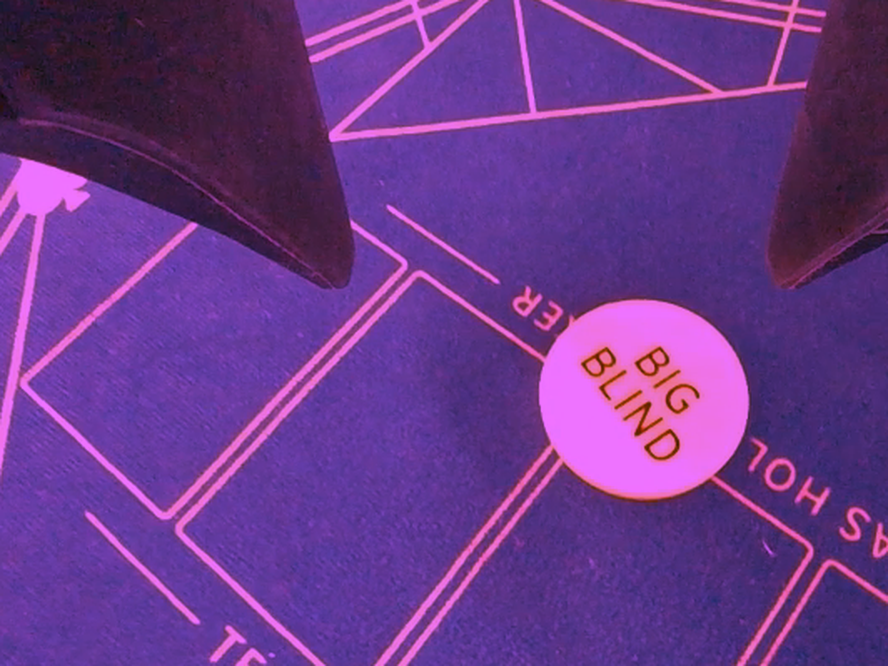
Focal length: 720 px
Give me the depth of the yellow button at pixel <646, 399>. Along the camera's viewing axis, the yellow button at pixel <646, 399> is 175 mm out.
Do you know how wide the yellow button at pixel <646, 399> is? The span of the yellow button at pixel <646, 399> from edge to edge is 51 mm.
